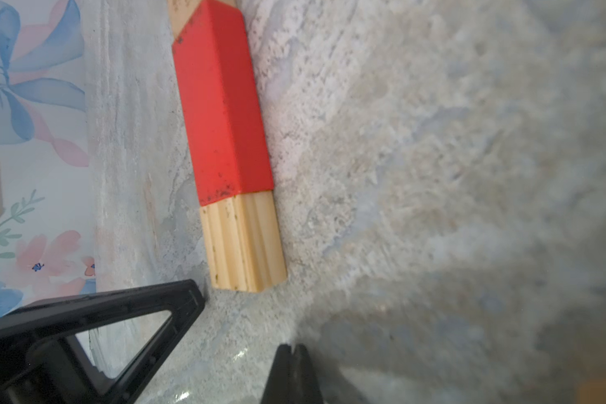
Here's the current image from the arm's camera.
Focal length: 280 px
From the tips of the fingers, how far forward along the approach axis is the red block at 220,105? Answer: 3.1 cm
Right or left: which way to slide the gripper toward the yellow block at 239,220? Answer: left
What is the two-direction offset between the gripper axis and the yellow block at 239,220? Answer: left: 1.9 cm, then up: 4.3 cm
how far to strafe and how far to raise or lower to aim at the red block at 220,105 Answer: left: 2.5 cm, then up: 7.4 cm
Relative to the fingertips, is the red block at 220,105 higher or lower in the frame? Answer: higher
